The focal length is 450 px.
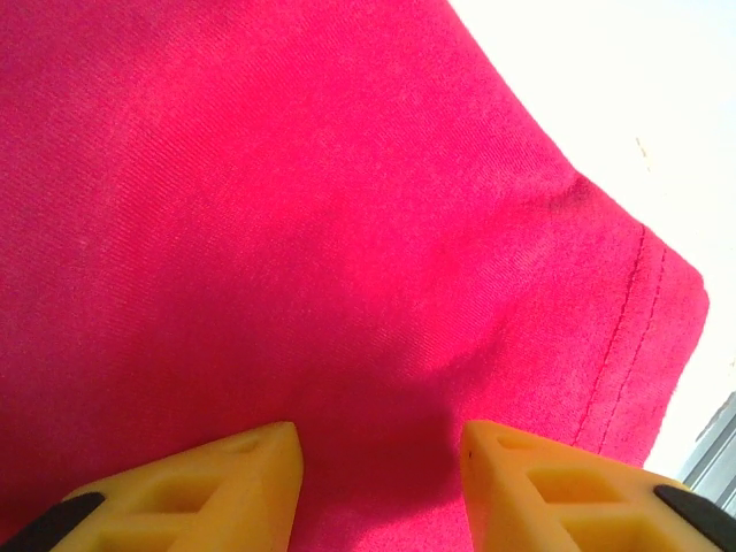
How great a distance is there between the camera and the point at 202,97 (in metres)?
0.071

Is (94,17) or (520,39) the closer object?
(94,17)

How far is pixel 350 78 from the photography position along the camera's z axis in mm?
81

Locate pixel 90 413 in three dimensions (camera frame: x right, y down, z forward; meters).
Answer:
(-0.045, 0.022, 0.072)

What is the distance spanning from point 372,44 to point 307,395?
66mm

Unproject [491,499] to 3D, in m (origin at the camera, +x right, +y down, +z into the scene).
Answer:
(0.020, 0.036, 0.072)

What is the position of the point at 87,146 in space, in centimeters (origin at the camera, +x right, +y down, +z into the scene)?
(-4.1, -1.9, 6.6)

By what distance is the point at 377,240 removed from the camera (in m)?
0.088

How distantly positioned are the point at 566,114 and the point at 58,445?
13.0 cm

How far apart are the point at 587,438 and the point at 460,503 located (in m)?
0.038

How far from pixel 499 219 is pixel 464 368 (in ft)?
0.110

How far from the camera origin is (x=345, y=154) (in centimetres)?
8.4

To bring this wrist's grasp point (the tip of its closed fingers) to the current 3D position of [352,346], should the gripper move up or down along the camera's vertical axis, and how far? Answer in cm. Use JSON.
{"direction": "up", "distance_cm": 2.1}

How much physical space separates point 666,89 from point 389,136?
0.102m

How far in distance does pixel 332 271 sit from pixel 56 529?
0.175ft

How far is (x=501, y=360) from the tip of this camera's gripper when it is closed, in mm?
34

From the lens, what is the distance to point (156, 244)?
7.3 centimetres

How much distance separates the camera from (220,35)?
2.78 inches

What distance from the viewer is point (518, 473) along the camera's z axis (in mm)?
69

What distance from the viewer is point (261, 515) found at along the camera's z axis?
7.0 centimetres

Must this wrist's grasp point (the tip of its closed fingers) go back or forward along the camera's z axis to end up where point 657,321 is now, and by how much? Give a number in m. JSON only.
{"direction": "forward", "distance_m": 0.028}

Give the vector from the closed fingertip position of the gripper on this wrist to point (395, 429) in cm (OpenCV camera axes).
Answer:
(0.4, -0.3, 0.1)

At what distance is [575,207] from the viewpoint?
10.6 cm

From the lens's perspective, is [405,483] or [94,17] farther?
[405,483]

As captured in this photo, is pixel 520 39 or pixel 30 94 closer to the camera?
pixel 30 94
